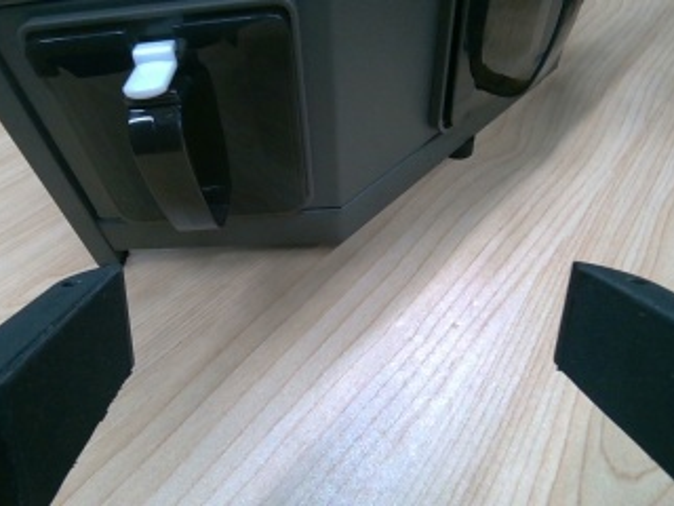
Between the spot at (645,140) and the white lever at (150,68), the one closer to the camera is the white lever at (150,68).
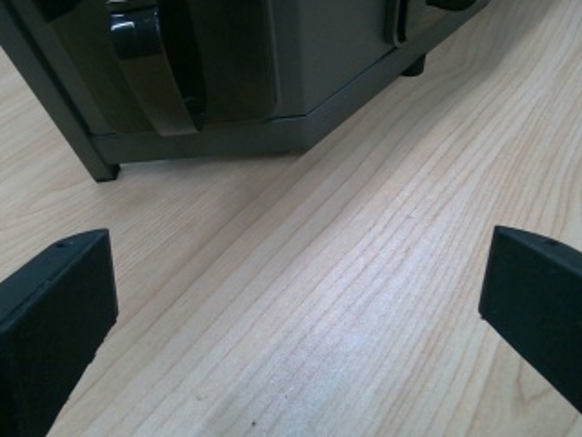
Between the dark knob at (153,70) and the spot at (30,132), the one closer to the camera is the dark knob at (153,70).
